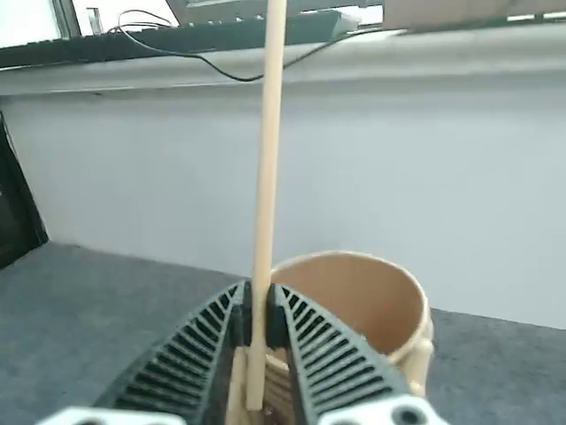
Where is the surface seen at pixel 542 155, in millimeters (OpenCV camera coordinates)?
(208, -48, 336)

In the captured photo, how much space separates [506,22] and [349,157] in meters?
0.177

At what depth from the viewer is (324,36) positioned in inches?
14.06

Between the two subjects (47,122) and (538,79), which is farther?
(47,122)

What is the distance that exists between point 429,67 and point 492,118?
0.227ft

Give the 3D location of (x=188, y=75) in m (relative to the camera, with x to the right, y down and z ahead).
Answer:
(-0.116, -0.152, 0.443)

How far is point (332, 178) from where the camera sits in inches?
17.24

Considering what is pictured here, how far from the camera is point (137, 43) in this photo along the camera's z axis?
45.1cm

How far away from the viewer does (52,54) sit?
1.698 feet

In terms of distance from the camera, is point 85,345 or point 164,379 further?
point 85,345

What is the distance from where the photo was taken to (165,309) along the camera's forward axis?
20.18 inches

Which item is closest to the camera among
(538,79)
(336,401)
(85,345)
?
(336,401)

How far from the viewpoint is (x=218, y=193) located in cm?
52.3

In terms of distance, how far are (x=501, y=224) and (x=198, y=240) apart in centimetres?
39.0

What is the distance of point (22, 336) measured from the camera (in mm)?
486

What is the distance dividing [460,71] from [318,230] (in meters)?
0.230

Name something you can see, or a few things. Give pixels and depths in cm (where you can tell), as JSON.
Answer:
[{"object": "cup", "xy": [362, 296]}, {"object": "pale wall", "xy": [424, 159], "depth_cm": 38.2}]

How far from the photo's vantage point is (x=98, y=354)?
442 mm
